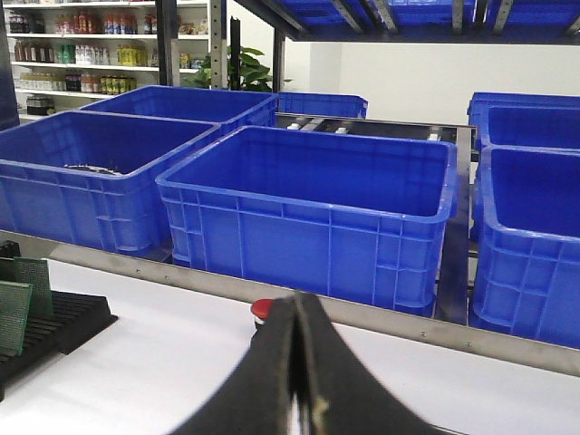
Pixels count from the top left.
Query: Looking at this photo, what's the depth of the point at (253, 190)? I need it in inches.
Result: 37.7in
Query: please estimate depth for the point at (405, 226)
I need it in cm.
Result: 55.9cm
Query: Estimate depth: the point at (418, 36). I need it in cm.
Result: 226.6cm
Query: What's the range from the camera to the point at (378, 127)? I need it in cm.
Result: 150.0cm
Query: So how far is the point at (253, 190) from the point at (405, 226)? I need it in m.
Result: 0.460m
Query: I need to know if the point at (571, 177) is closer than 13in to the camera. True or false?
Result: False
